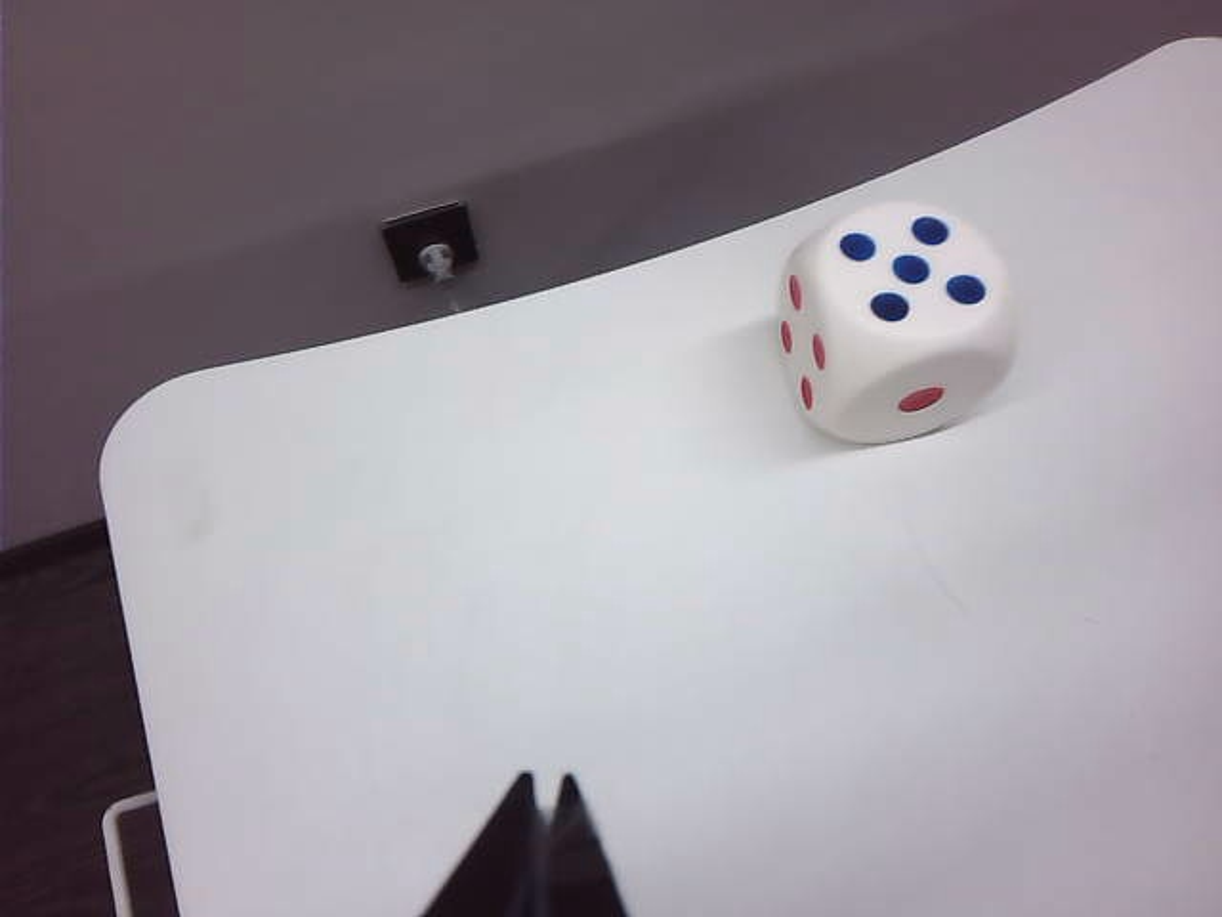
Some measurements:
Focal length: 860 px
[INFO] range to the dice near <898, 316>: 14 inches
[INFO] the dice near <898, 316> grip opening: 4 inches
